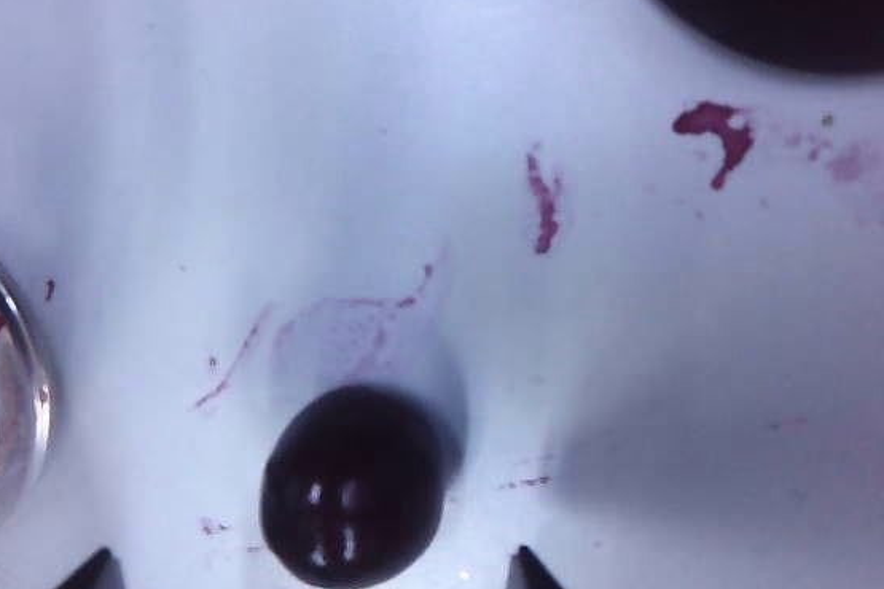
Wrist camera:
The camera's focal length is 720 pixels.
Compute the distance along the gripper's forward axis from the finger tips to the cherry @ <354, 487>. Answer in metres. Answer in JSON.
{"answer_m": 0.010}
